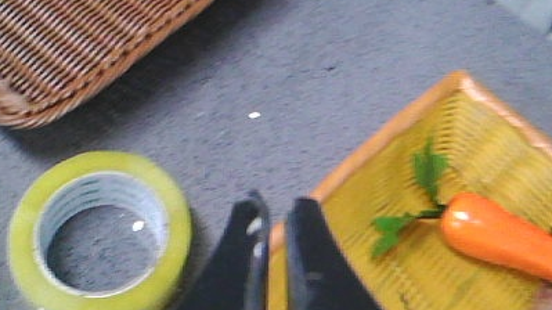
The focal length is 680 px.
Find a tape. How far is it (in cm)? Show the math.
Location: (97, 179)
Endpoints: (19, 203), (181, 272)
Size in the image = sqrt((181 - 19)^2 + (272 - 203)^2) = 176 px
Actual size: about 11.1 cm
Distance = focal length * actual size / size in the image = 680 * 11.1 / 176 = 42.9 cm
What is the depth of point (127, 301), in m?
0.41
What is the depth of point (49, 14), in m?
0.55
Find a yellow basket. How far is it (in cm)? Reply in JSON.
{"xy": [461, 307], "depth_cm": 47.4}
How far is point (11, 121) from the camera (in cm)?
43.6
